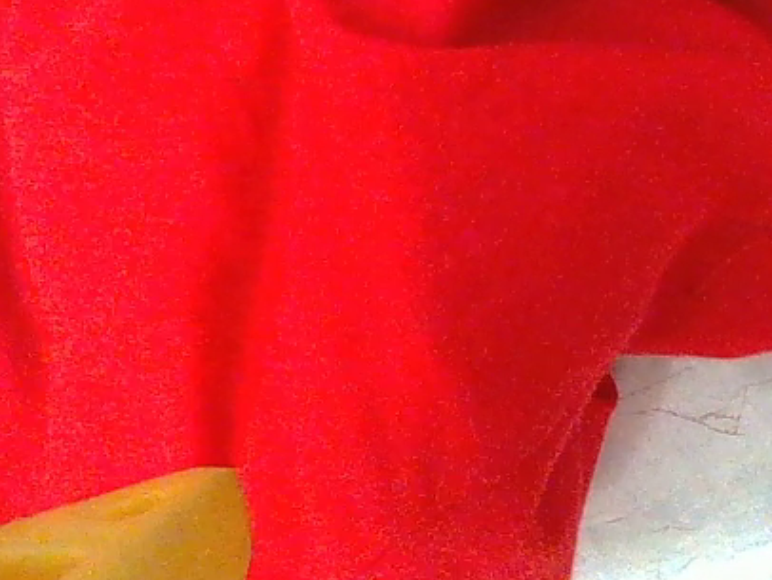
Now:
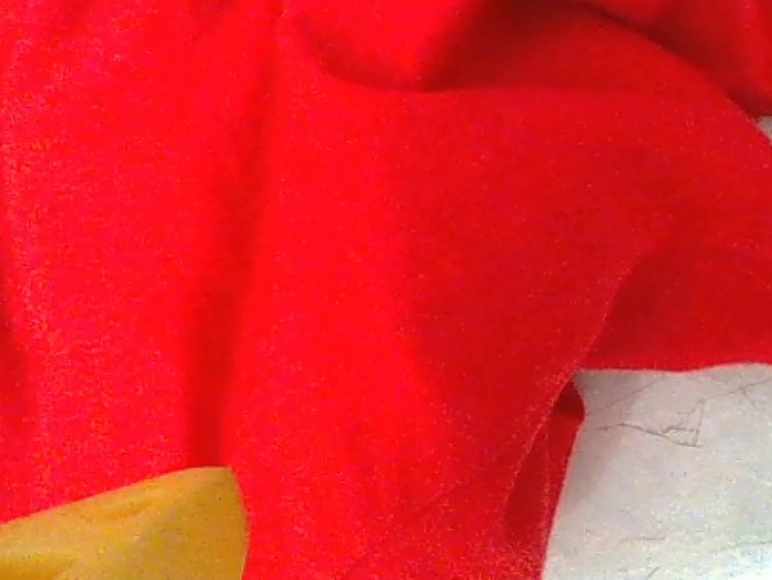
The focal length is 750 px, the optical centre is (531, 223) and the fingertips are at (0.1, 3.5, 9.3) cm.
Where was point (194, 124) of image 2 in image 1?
[204, 85]
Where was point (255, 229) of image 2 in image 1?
[268, 197]
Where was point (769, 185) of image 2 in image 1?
out of view
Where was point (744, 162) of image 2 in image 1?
out of view
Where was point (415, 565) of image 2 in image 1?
[439, 566]
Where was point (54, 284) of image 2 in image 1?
[60, 268]
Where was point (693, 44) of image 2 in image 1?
out of view
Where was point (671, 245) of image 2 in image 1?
[717, 219]
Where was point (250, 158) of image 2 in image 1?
[260, 126]
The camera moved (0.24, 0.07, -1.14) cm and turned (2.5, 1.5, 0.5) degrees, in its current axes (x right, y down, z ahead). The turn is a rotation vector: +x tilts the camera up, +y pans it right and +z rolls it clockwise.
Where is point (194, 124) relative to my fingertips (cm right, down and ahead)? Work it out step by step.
Same point in image 1: (204, 85)
Lens distortion: small
With the camera's turn undone = (204, 85) rotated by (-2.5, -1.5, -0.5) degrees = (182, 120)
Shift in x = 182 - 194 = -12 px
Pixels from centre = 182 - 531 = -349 px
Depth = (focal length · move right - pixels from centre · move ahead) / shift = (750 · 0.24 - (-349) · (-1.14)) / (-12) = (180 - 397.86) / (-12) = -217.86 / (-12) = 18.2 cm
Right of the camera = (x - centre x) · depth / focal length = (194 - 531) · 18.2 / 750 = -8.2 cm
Down from the camera = (y - centre y) · depth / focal length = (124 - 223) · 18.2 / 750 = -2.4 cm
From the fingertips = (right, down, depth) - fingertips = (-8.2, -2.4, 18.2) - (0.1, 3.5, 9.3) = (-8.3, -5.9, 8.9) cm
Between the fingers? no
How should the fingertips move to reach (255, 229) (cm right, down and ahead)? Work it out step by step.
Same point in image 1: (268, 197)
Lens distortion: small
With the camera's turn undone = (268, 197) rotated by (-2.5, -1.5, -0.5) degrees = (246, 232)
Shift in x = 246 - 255 = -9 px, too small to triangulate
Depth by eye ≈ 17.5 cm
Right of the camera = (x - centre x) · depth / focal length = (255 - 531) · 17.5 / 750 = -6.4 cm
Down from the camera = (y - centre y) · depth / focal length = (229 - 223) · 17.5 / 750 = 0.1 cm
From the fingertips = (right, down, depth) - fingertips = (-6.4, 0.1, 17.5) - (0.1, 3.5, 9.3) = (-6.5, -3.4, 8.2) cm
Between the fingers? no
